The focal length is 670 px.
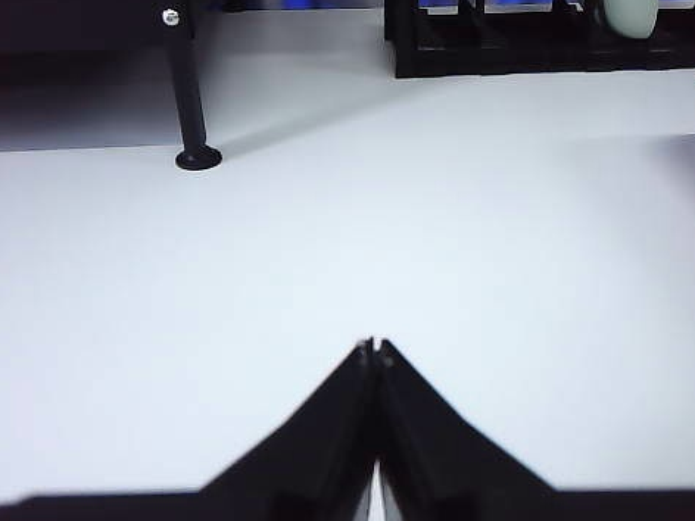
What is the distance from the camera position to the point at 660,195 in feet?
1.28

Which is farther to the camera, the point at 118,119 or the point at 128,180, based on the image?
the point at 118,119

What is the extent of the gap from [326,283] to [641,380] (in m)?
0.15

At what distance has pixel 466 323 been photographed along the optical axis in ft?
0.99

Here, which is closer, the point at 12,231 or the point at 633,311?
the point at 633,311

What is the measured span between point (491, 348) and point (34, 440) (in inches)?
7.17

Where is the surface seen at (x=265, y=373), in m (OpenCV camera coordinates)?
(-0.034, 0.046, 0.281)

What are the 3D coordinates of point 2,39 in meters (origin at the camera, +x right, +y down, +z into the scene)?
(-0.185, -0.119, 0.363)

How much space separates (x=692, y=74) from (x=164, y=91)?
1.442 ft

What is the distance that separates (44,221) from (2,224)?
0.075 feet

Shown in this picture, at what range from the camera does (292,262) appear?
343 mm

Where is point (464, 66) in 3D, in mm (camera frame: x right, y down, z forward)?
(99, -164, 557)

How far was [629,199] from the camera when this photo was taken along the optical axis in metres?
0.39

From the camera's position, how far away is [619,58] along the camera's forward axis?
55.5 centimetres

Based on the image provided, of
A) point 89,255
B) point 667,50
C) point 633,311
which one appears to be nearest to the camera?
point 633,311

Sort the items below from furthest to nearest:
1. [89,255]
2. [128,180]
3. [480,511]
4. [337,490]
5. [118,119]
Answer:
[118,119]
[128,180]
[89,255]
[337,490]
[480,511]

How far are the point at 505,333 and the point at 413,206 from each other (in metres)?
0.12

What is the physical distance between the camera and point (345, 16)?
714 millimetres

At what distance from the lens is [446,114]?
1.621ft

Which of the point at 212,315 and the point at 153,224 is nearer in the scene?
the point at 212,315

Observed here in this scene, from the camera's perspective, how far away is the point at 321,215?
381 mm

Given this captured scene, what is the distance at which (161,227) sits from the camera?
0.37m

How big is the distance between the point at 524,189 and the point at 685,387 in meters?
0.17
